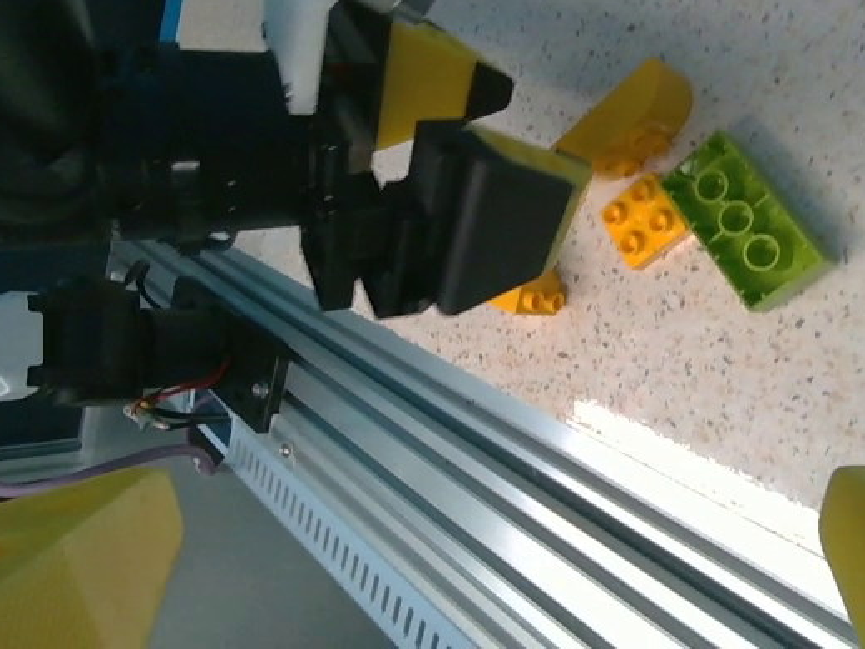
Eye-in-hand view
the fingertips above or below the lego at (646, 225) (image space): below
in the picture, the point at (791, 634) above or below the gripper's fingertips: below
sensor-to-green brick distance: 237 mm
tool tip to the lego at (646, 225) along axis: 188 mm
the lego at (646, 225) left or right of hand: right
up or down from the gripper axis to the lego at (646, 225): down
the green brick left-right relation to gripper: right
